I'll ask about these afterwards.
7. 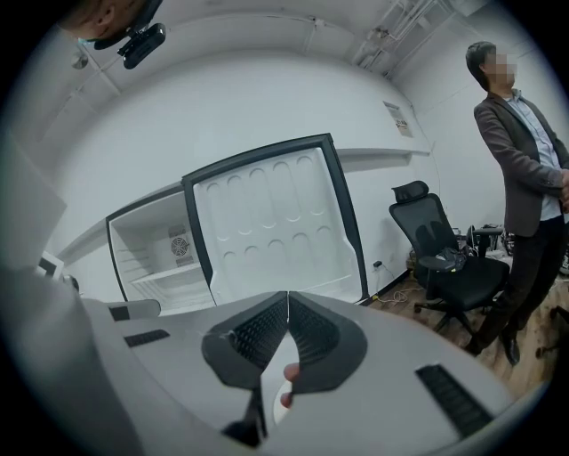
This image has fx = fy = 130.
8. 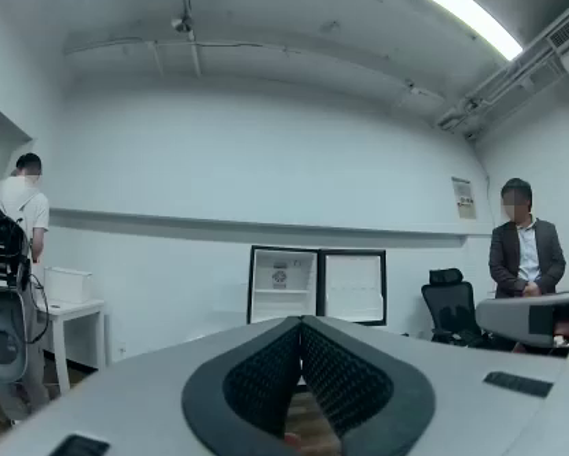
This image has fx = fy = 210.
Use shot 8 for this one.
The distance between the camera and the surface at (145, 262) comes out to 155 cm.
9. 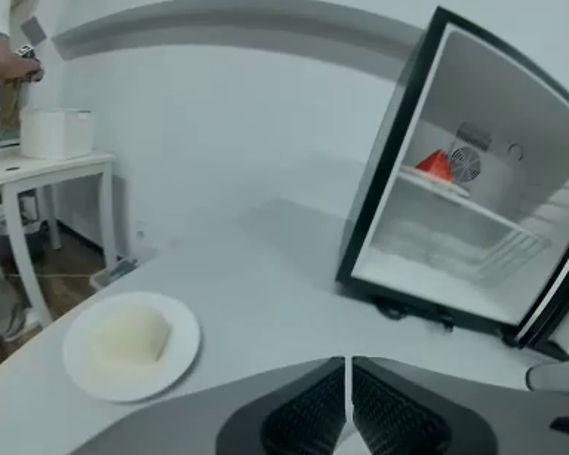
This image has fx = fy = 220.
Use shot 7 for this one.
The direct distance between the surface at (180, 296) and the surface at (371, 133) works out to 188 cm.
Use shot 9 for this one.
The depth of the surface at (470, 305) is 30 cm.
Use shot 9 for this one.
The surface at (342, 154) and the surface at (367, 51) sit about 41 cm from each other.
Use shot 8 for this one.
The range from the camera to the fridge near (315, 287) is 119 cm.
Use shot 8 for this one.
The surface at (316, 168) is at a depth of 179 cm.
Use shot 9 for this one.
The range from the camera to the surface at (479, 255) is 43 cm.
